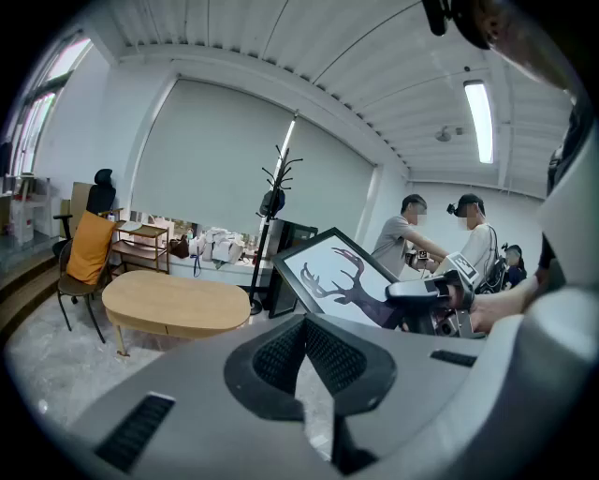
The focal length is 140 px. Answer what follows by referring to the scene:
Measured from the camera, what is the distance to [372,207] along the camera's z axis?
2.252m

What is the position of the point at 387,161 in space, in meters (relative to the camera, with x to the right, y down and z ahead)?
(1.539, -1.450, 2.096)

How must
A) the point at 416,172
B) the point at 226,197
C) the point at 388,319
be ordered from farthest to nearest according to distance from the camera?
the point at 416,172 > the point at 226,197 > the point at 388,319

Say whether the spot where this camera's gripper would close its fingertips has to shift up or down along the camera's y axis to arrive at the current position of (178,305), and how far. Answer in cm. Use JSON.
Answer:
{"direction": "down", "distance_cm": 31.1}

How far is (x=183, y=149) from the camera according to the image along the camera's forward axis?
1.152m

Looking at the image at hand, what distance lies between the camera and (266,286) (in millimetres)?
1561

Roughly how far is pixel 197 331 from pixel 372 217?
8.600 feet

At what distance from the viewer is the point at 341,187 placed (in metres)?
2.072

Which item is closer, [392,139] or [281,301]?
[281,301]

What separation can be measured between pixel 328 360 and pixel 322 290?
4.78 inches

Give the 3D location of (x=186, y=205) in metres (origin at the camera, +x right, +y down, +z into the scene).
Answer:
(-1.336, -0.427, 1.342)

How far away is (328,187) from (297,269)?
2.009 m

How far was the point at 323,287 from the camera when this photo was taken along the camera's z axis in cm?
19.8

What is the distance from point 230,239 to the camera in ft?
5.337

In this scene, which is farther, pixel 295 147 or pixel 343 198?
pixel 343 198

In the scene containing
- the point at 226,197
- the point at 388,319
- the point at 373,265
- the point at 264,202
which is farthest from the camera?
the point at 226,197

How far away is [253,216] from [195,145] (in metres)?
1.107

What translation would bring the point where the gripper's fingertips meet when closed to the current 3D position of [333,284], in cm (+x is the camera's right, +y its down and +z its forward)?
(3.9, 0.9, 9.2)

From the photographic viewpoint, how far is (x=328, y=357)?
0.075m

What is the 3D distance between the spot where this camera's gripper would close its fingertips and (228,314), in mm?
851

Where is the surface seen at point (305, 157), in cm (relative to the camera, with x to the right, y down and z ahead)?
(4.9, -115.6, 173.3)

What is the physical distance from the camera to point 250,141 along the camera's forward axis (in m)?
1.430

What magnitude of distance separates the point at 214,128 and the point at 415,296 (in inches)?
83.48

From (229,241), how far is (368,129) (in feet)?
8.368

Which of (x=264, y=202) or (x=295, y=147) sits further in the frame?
(x=295, y=147)

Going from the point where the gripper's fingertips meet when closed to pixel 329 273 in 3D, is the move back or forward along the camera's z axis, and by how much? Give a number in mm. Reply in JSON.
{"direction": "forward", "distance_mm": 104}

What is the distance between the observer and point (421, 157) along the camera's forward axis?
5.945ft
